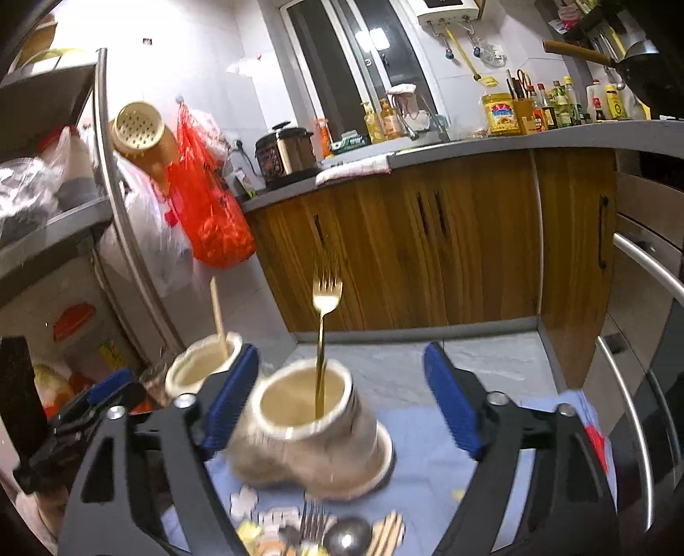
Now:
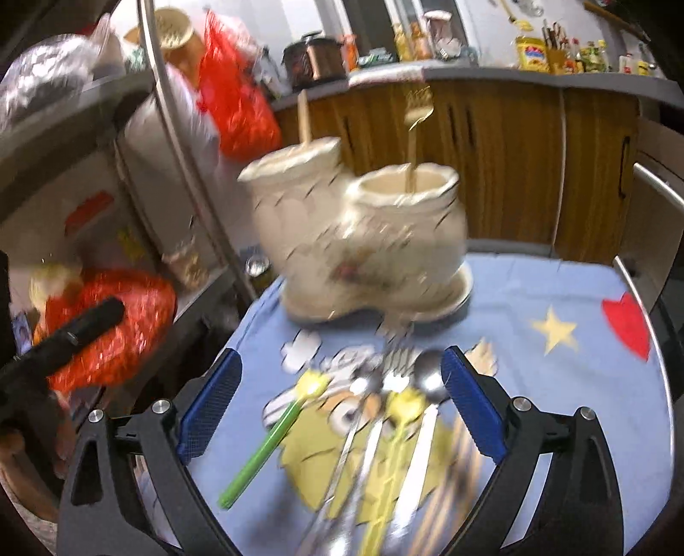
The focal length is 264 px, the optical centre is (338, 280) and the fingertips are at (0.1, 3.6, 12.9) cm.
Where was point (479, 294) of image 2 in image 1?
[403, 463]
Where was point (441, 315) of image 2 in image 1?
[355, 492]
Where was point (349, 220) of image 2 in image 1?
[254, 433]
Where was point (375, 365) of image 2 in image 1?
[297, 525]
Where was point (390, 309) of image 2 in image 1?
[310, 486]
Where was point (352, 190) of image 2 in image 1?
[254, 404]
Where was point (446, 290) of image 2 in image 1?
[360, 472]
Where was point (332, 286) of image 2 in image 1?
[257, 466]
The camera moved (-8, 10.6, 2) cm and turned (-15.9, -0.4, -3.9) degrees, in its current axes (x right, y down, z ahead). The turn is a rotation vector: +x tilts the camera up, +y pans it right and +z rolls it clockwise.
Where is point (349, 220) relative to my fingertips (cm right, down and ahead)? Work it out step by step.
Match in image 1: (254, 433)
Lens distortion: too large to triangulate
Depth by eye ≈ 18.5 cm
Right of the camera = (x − centre x) × depth / focal length = (349 − 338) × 18.5 / 264 = 0.8 cm
Down from the camera = (y − centre y) × depth / focal length = (220 − 280) × 18.5 / 264 = -4.2 cm
Offset = (right, down, depth) − fingertips = (0.8, -4.2, 18.5) − (0.1, 3.6, 12.9) = (0.7, -7.8, 5.6) cm
Between the fingers? no
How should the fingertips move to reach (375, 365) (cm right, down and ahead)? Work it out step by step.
Match in image 1: (297, 525)
Lens distortion: too large to triangulate
Depth by eye ≈ 20.1 cm
Right of the camera ≈ 2.9 cm
Down from the camera ≈ 6.7 cm
Offset = (right, down, depth) − fingertips = (2.9, 6.7, 20.1) − (0.1, 3.6, 12.9) = (2.8, 3.1, 7.2) cm
Between the fingers? no
